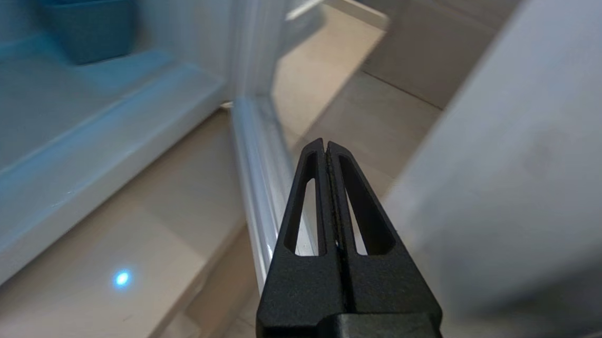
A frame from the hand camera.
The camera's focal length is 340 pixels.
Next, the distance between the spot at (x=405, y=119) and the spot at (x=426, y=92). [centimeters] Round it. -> Roughly 23 centimeters.
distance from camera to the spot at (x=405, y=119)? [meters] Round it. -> The camera is 1.96 meters from the spot at (x=405, y=119).
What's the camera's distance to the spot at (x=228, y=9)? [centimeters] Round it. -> The camera is 37 centimeters from the spot at (x=228, y=9).
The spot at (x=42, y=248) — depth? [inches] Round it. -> Somewhere near 12 inches.
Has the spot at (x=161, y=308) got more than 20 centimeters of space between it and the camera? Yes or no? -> yes
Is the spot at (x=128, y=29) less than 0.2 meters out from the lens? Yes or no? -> no
